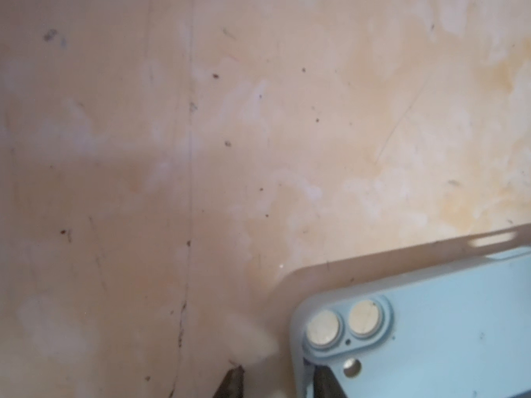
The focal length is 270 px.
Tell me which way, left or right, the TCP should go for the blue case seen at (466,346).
right
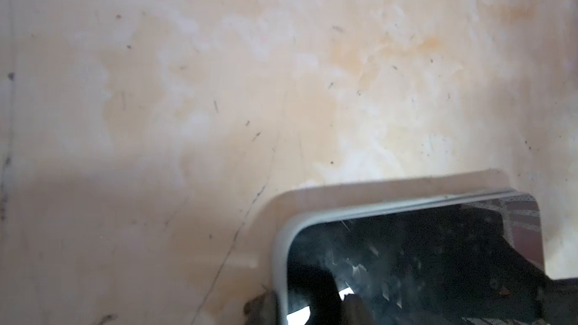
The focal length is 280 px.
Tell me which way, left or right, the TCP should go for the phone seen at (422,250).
right
